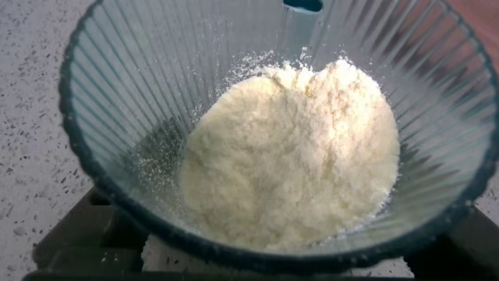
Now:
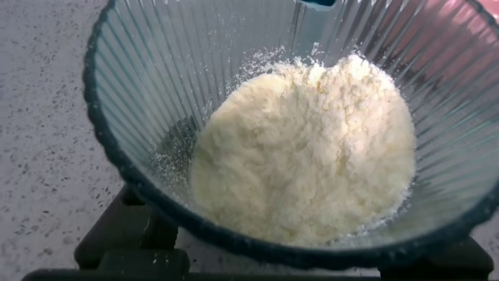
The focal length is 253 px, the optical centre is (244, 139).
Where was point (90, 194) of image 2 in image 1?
[53, 177]
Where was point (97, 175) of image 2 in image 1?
[64, 154]
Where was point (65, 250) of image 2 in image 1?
[14, 243]
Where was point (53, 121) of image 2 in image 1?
[17, 90]
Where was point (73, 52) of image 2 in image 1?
[49, 16]
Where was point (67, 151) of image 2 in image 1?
[31, 125]
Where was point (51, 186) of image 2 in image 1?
[7, 166]
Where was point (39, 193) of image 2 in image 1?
out of view
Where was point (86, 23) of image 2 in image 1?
out of view
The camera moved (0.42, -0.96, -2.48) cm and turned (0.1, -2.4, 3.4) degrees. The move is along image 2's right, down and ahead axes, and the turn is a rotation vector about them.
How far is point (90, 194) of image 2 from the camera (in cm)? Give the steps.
Same point in image 1: (53, 177)
Lens distortion: small
Without the rotation = (53, 177) rotated by (-0.1, 2.4, -3.4) degrees = (72, 187)
Disparity in x = 72 - 90 = -18 px
Pixels from centre = 72 - 244 = -172 px
Depth = (focal length · move right - pixels from centre · move ahead) / disparity = (253 · 0.42 - (-172) · (-2.48)) / (-18) = (106.26 - 426.56) / (-18) = -320.3 / (-18) = 17.8 cm
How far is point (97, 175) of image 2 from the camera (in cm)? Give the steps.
Same point in image 1: (64, 154)
Lens distortion: small
Without the rotation = (64, 154) rotated by (-0.1, 2.4, -3.4) degrees = (81, 164)
Disparity in x = 81 - 97 = -16 px
Pixels from centre = 81 - 244 = -163 px
Depth = (focal length · move right - pixels from centre · move ahead) / disparity = (253 · 0.42 - (-163) · (-2.48)) / (-16) = (106.26 - 404.24) / (-16) = -297.98 / (-16) = 18.6 cm
